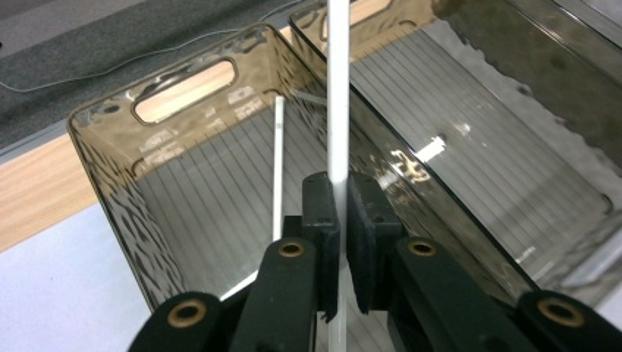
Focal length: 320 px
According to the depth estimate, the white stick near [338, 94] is 0.094 m from the camera.
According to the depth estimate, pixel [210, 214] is 0.250 m from the camera.
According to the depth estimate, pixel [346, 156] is 0.096 m from the camera.
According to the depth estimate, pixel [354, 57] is 0.315 m from the camera.
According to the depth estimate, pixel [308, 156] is 0.271 m from the camera.
